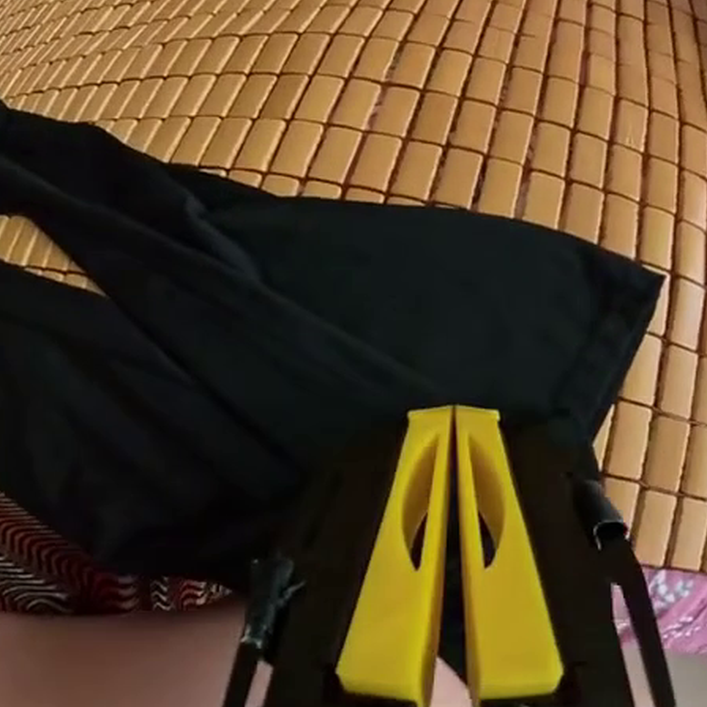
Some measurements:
When the spot at pixel 87,478 and the spot at pixel 650,289 are compared by distance to the camera, the closer is the spot at pixel 650,289.
When the spot at pixel 327,258 and the spot at pixel 149,157 are compared by distance to the camera, the closer is the spot at pixel 327,258.
The spot at pixel 133,240 has a depth from the camera of 9.7 in.
The distance from the spot at pixel 625,78 to the spot at pixel 650,289 is 6.4 in.
The spot at pixel 313,308 is at a depth of 8.8 in.
